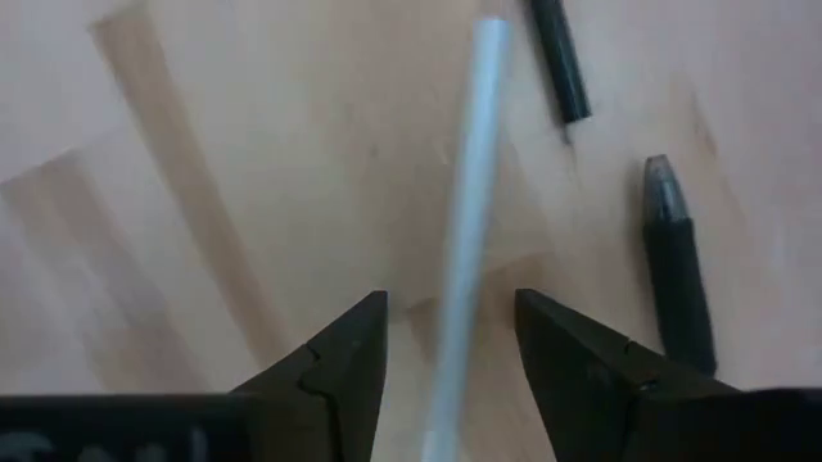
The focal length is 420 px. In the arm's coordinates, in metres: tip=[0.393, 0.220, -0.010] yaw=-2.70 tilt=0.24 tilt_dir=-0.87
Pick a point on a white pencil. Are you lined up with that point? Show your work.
White pencil: pixel (468, 220)
Spot straight below the gripper: (453, 303)
Error right in the picture ~ 0.004 m
Error up in the picture ~ 0.022 m
Picture right, in the arm's axes = (cos(yaw), sin(yaw)) = (cos(-2.70), sin(-2.70)) = (-0.904, -0.427)
Picture up, in the arm's axes = (-sin(yaw), cos(yaw)) = (0.427, -0.904)
Move = error right * picture right + error up * picture up = 0.004 * (-0.904, -0.427) + 0.022 * (0.427, -0.904) = (0.006, -0.022) m
Goal = tip + move = (0.393, 0.220) + (0.006, -0.022) = (0.399, 0.198) m
Length of the move = sqrt(0.006**2 + (-0.022)**2) = 0.023 m
Lined up (within 0.02 m)? 0.023 >= 0.02, so no
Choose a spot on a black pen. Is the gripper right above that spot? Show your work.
Black pen: pixel (678, 277)
Spot straight below the gripper: (453, 303)
Error right in the picture ~ 0.054 m
Error up in the picture ~ 0.010 m
Picture right, in the arm's axes = (cos(yaw), sin(yaw)) = (cos(-2.70), sin(-2.70)) = (-0.904, -0.427)
Picture up, in the arm's axes = (-sin(yaw), cos(yaw)) = (0.427, -0.904)
Move = error right * picture right + error up * picture up = 0.054 * (-0.904, -0.427) + 0.010 * (0.427, -0.904) = (-0.045, -0.032) m
Goal = tip + move = (0.393, 0.220) + (-0.045, -0.032) = (0.348, 0.188) m
Length of the move = sqrt((-0.045)**2 + (-0.032)**2) = 0.055 m
Lined up (within 0.02 m)? 0.055 >= 0.02, so no
